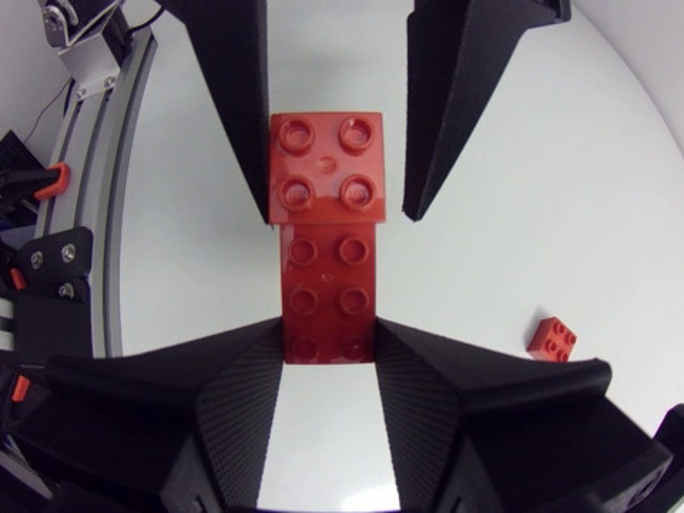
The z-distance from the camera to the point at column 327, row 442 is 19.4 centimetres.
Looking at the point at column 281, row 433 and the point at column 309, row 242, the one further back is the point at column 281, row 433.
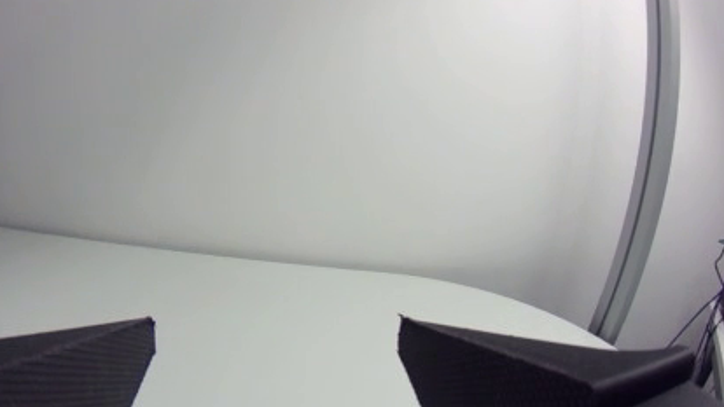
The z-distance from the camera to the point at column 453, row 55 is 71.2 centimetres.
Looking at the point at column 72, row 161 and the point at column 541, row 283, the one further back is the point at column 541, row 283.
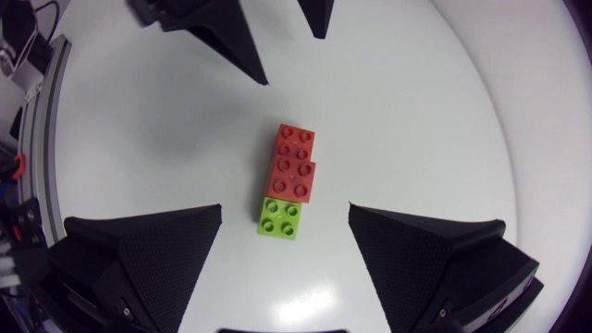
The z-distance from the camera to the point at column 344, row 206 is 20.5 centimetres.
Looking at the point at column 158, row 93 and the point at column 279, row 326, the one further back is the point at column 158, row 93.
